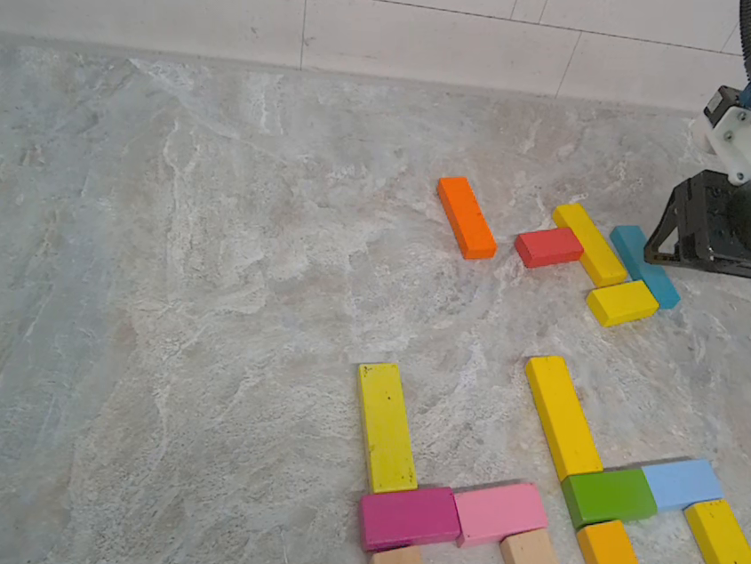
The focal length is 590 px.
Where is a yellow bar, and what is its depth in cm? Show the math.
Position in the image: (379, 377)
Edge pixels: (380, 364), (394, 490)
Apparent span = √((394 - 380)² + (490 - 364)²) = 127 px
Physical span ≈ 8.2 cm
Depth = focal length · physical span / apparent span = 590 · 8.2 / 127 = 38.1 cm
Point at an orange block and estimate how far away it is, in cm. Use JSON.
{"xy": [457, 195], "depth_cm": 55.5}
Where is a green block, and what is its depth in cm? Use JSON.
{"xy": [604, 495], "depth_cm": 40.5}
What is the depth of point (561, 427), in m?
0.430
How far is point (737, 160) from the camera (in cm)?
47.1
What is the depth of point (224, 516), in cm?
34.5
